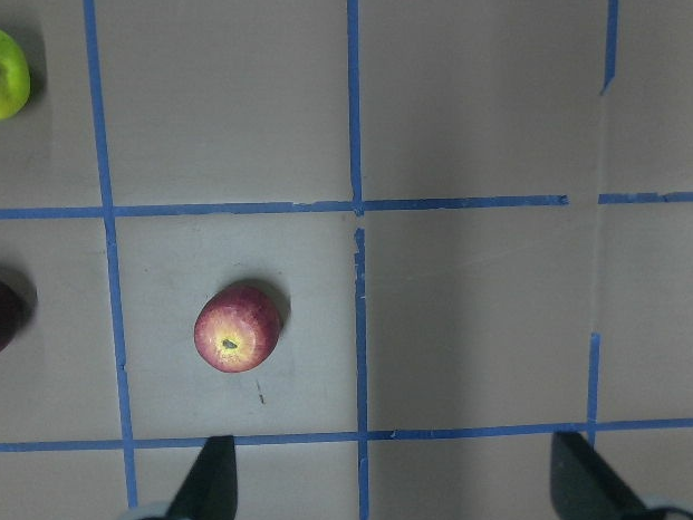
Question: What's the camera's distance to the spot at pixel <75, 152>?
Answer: 0.489 m

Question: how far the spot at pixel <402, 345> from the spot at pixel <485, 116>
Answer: 0.238 m

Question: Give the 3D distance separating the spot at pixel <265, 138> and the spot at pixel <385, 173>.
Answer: 0.119 m

